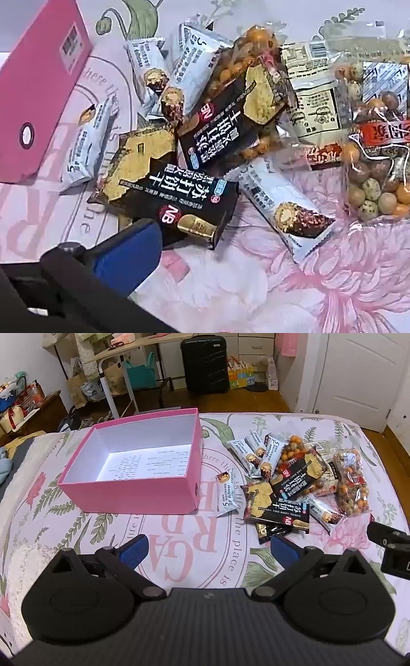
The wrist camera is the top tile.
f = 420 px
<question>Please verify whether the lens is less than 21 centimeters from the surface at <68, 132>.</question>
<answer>No.</answer>
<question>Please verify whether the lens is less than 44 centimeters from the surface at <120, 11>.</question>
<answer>No.</answer>
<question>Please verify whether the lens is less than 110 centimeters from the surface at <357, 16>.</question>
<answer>Yes.</answer>
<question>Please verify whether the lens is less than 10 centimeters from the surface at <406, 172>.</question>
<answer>No.</answer>
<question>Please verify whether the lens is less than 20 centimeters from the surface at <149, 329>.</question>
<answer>Yes.</answer>
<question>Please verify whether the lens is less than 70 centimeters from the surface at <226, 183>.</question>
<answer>Yes.</answer>
